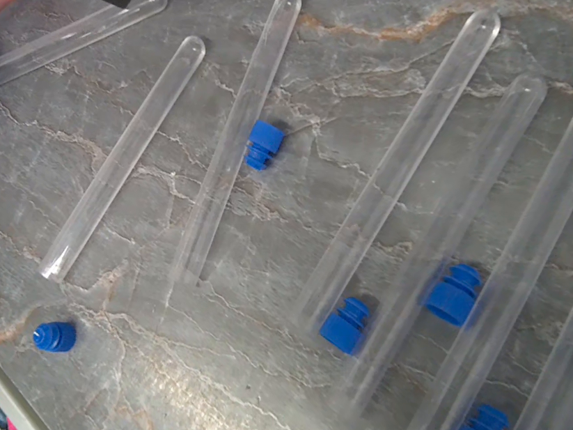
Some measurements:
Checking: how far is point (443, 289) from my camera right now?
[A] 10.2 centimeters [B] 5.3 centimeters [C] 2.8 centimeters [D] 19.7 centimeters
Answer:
D
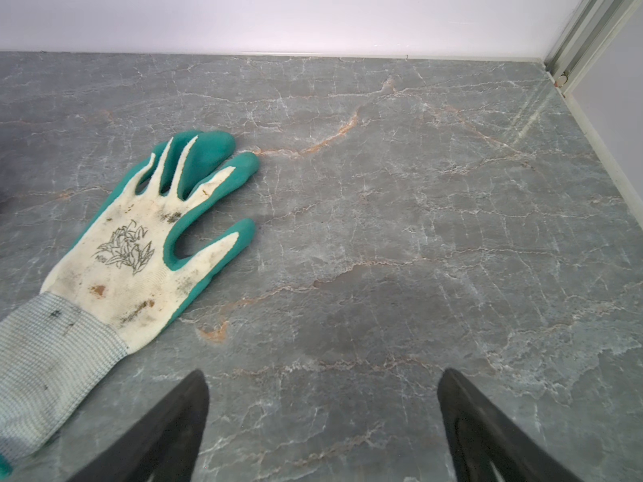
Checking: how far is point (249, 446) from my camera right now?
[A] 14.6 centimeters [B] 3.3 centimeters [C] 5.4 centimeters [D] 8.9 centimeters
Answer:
A
